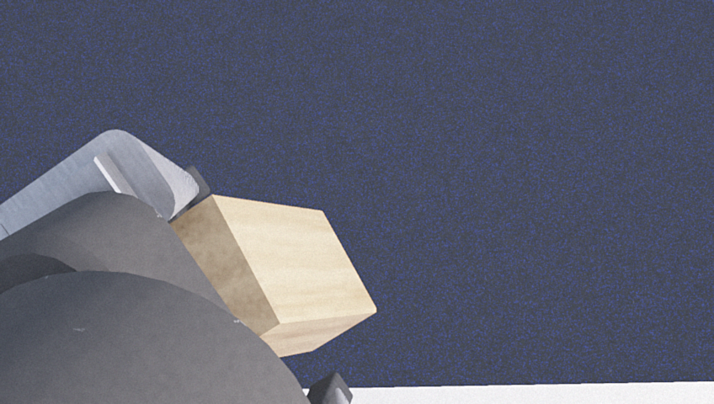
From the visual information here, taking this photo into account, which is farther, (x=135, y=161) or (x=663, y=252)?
(x=663, y=252)

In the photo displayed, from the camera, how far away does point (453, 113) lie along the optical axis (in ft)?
6.306

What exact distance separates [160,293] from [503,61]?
6.193 feet

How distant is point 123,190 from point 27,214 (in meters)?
0.019

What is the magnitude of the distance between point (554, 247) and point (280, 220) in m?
1.508

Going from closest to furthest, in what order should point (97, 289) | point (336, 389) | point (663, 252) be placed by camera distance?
1. point (97, 289)
2. point (336, 389)
3. point (663, 252)

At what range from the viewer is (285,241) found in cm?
26.6

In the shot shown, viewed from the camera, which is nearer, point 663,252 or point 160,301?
point 160,301

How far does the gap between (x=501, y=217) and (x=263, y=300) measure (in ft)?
5.122

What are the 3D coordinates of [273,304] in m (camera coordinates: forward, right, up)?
(0.238, -0.018, -0.022)

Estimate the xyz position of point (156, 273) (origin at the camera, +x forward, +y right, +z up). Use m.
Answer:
(0.183, -0.033, -0.012)

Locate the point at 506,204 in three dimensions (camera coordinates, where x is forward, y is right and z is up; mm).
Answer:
(1795, 244, -5)

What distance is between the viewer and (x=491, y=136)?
188.8 centimetres

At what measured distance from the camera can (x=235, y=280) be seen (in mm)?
241

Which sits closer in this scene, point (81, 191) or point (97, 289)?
point (97, 289)

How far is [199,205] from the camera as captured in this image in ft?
0.803

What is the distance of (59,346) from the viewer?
134mm

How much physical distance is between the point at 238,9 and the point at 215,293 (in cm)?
193.7

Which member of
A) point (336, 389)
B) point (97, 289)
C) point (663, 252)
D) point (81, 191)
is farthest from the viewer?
point (663, 252)

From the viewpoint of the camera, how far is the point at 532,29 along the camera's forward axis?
2.056m

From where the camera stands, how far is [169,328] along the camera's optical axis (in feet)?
0.487

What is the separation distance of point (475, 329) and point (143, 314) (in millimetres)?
1522

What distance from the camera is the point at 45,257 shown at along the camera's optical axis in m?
0.168
